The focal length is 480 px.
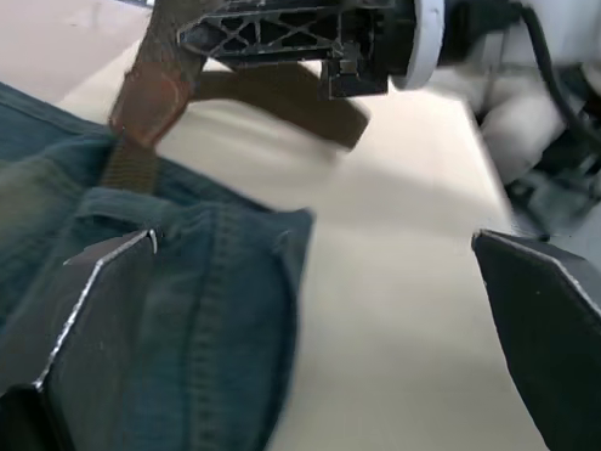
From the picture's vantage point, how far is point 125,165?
0.279 meters

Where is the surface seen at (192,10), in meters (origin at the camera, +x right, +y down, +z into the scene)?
(-0.048, -0.095, 0.208)

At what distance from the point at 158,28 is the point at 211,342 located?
0.477 feet

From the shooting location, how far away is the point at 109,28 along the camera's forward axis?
535mm

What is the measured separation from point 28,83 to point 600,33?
0.404 meters

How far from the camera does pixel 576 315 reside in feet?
0.235

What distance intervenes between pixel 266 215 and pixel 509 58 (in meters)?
0.160

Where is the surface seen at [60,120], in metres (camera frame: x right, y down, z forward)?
(-0.177, -0.077, 0.344)

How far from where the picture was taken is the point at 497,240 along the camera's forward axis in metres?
0.096

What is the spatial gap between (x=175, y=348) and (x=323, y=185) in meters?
0.200

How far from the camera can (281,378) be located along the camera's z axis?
0.220 metres

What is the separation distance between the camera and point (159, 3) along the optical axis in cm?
21.1

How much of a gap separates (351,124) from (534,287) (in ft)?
1.084

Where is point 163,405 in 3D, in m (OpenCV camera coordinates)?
(-0.054, 0.071, 0.189)

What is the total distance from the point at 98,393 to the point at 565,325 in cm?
7.0

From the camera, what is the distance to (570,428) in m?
0.073

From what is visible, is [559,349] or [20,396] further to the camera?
[559,349]

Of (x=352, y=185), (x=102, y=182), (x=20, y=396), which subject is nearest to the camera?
(x=20, y=396)

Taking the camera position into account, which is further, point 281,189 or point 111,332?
point 281,189

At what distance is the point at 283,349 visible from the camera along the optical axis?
0.761 feet

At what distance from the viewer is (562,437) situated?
7.5 centimetres

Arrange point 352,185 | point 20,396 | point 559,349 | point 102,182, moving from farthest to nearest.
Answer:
1. point 352,185
2. point 102,182
3. point 559,349
4. point 20,396
